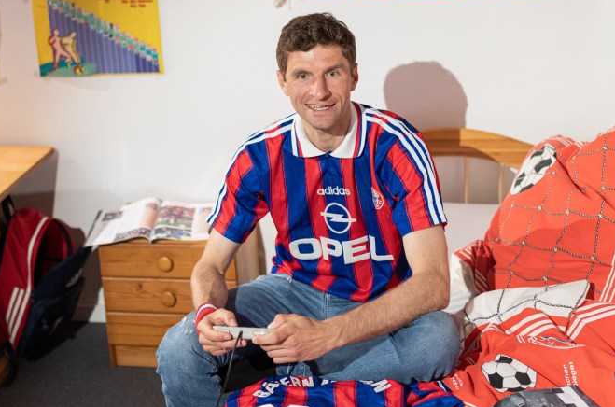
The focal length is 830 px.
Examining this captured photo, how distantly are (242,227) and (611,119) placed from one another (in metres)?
1.43

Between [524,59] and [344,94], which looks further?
[524,59]

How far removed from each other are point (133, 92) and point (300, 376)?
60.0 inches

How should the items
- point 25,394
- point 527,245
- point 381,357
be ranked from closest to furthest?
point 381,357 → point 527,245 → point 25,394

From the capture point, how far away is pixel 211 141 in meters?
3.14

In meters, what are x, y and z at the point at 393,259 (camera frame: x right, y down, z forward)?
(0.22, 0.15, 2.17)

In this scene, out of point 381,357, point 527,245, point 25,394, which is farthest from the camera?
point 25,394

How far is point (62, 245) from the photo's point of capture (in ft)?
10.2

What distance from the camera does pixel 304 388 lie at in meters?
1.84

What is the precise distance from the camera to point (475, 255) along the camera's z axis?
8.23 feet

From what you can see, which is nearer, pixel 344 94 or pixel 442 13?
pixel 344 94

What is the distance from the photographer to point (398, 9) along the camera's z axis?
113 inches

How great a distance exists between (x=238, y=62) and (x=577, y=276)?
4.66ft

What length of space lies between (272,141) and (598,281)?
942mm

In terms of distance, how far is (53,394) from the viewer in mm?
2860

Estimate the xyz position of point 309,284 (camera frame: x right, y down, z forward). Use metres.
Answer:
(0.00, 0.22, 2.23)

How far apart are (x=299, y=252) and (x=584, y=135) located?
125cm

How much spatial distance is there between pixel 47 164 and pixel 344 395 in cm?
190

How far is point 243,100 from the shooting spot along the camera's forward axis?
10.0 feet

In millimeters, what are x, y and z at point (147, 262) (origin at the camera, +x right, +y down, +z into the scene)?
(-557, 207, 2896)

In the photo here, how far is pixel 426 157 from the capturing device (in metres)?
2.09

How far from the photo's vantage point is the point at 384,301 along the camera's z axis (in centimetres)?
195

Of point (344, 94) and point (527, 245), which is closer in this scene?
point (344, 94)
